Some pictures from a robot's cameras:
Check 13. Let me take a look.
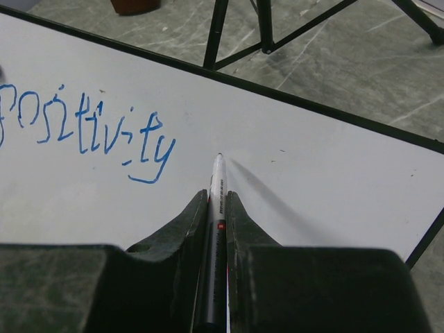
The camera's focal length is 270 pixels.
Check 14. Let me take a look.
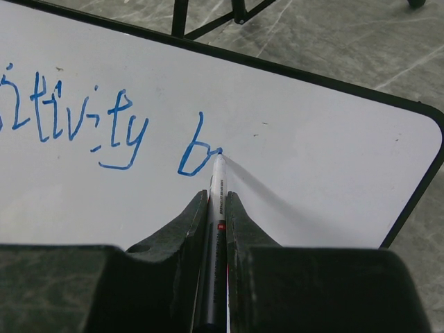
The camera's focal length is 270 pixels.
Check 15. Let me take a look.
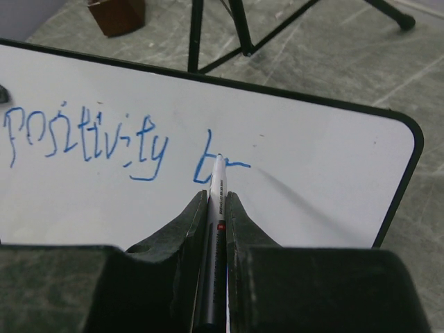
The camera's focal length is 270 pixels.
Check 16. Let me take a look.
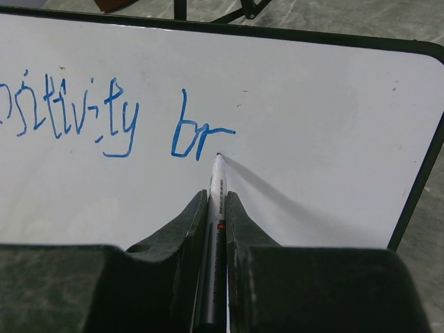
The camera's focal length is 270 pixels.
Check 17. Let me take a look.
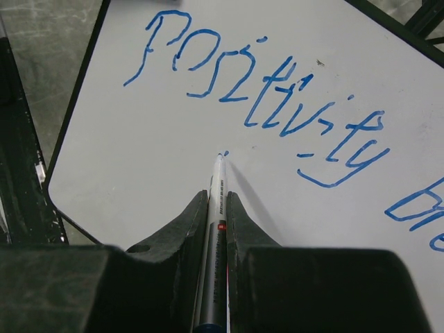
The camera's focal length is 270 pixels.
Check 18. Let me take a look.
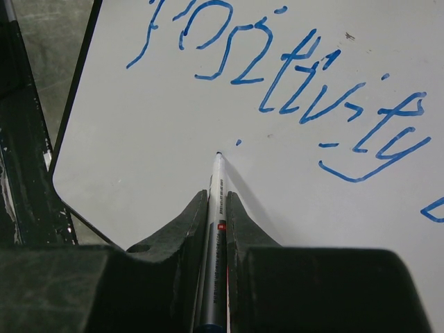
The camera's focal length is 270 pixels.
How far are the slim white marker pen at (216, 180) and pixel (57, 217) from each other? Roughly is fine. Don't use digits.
eleven inches
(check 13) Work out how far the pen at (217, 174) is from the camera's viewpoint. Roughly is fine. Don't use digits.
seven inches
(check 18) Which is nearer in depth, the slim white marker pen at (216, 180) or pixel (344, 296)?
pixel (344, 296)
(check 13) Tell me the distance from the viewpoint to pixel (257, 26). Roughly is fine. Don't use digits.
eighteen inches
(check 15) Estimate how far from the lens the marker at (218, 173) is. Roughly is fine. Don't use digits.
six inches
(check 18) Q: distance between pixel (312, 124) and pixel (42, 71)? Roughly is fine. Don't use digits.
fifteen inches
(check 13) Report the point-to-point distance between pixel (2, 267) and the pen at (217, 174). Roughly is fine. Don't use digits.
five inches
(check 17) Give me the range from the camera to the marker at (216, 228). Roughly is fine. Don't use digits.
five inches
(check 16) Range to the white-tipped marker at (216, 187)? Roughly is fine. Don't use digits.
six inches
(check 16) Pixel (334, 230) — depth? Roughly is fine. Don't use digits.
seven inches
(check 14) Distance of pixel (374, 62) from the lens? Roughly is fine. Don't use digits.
fourteen inches
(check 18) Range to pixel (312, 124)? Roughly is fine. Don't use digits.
seven inches
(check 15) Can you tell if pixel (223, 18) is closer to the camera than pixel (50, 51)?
no
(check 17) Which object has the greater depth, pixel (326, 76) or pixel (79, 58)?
pixel (79, 58)
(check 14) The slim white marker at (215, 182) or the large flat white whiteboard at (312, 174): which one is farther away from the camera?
the large flat white whiteboard
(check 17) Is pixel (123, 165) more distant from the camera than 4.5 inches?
yes
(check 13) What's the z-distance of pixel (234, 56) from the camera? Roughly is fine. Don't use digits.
fourteen inches
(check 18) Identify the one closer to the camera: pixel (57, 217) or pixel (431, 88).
pixel (431, 88)
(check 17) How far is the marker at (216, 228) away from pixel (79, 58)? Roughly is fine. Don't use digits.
sixteen inches
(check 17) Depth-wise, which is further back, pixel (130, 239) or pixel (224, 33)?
pixel (130, 239)
